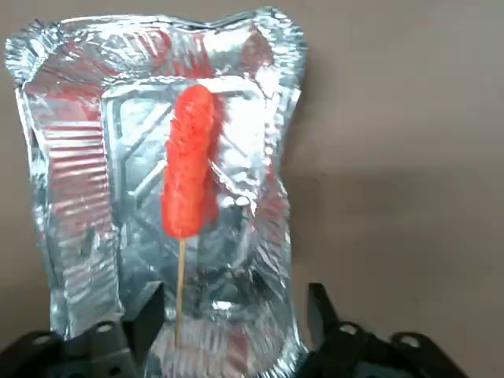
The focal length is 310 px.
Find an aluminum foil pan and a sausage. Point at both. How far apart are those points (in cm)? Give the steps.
Aluminum foil pan: at (75, 181), depth ≈ 19.0 cm
Sausage: at (187, 161), depth ≈ 19.0 cm
Gap in the image plane ≈ 7.2 cm
Depth gap = 19.0 - 19.0 = 0.0 cm
Total distance = √(gap in the image plane² + depth gap²) = √(7.2² + 0.0²) = 7.2 cm
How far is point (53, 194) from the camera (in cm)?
17.8
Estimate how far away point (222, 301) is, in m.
0.22
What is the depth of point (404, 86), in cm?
20.0
